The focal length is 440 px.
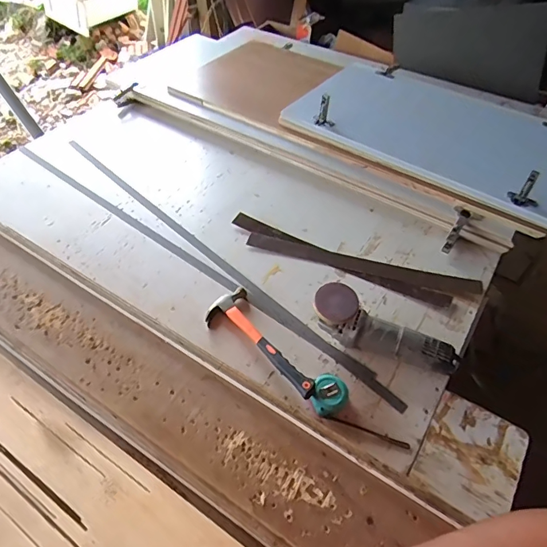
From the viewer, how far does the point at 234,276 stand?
0.94 metres

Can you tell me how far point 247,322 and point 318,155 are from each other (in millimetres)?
552

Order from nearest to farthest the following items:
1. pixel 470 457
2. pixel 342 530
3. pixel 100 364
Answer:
pixel 342 530 < pixel 470 457 < pixel 100 364

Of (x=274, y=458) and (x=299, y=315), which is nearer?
(x=274, y=458)

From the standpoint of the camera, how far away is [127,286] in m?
0.91

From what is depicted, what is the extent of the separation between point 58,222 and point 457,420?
0.95m

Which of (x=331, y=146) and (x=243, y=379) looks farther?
(x=331, y=146)

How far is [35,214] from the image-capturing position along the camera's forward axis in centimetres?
106.3

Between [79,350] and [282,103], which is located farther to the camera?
[282,103]

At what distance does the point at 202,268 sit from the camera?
0.95m

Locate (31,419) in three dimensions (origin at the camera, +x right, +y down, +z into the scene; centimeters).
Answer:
(-39.4, 23.8, 70.9)

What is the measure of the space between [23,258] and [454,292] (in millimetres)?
916

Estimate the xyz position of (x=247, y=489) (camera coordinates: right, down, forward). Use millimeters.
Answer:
(-39, 319, 643)

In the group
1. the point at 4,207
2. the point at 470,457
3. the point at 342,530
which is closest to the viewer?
the point at 342,530

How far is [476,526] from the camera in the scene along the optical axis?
16.39 inches

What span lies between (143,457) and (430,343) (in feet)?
1.67

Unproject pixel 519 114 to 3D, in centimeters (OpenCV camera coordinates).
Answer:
(73.0, -47.2, 129.2)

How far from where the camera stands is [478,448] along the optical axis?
2.312 feet

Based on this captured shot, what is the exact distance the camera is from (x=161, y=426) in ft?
2.29

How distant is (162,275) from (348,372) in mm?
437

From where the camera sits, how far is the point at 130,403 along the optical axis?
2.364 feet

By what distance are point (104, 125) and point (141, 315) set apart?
86.8cm

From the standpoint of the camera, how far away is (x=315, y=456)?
677 millimetres
